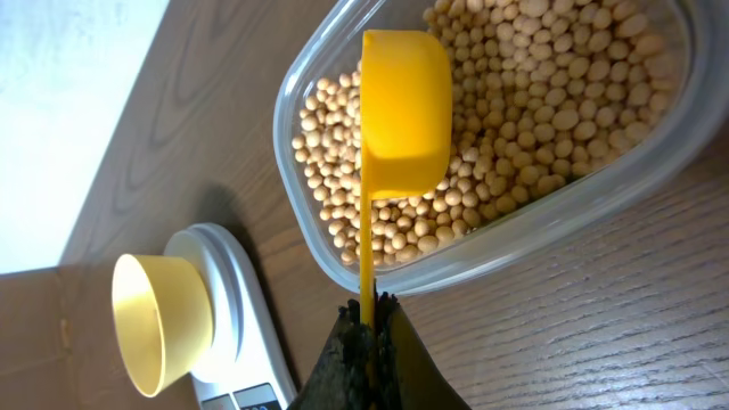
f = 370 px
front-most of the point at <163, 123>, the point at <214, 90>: The point at <214, 90>
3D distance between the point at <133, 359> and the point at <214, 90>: 26.7 cm
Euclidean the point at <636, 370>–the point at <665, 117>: 11.8 cm
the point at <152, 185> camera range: 48.6 cm
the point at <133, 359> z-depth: 33.8 cm
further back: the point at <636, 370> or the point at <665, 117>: The point at <636, 370>
